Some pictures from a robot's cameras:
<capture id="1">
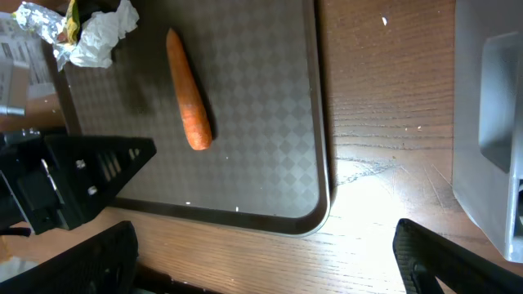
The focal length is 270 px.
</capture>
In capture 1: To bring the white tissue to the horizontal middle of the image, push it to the right.
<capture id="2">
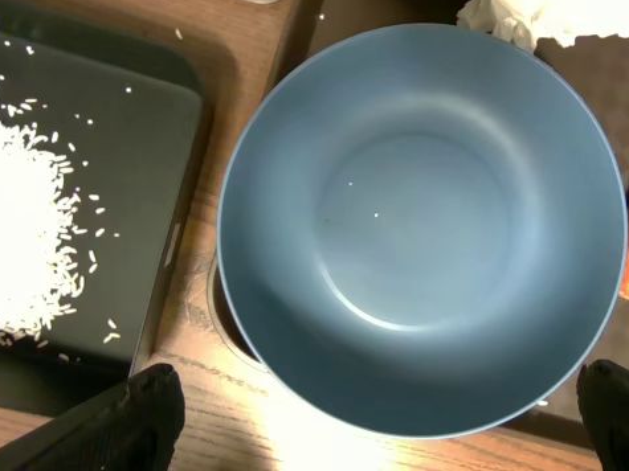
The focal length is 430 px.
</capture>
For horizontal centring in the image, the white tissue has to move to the left.
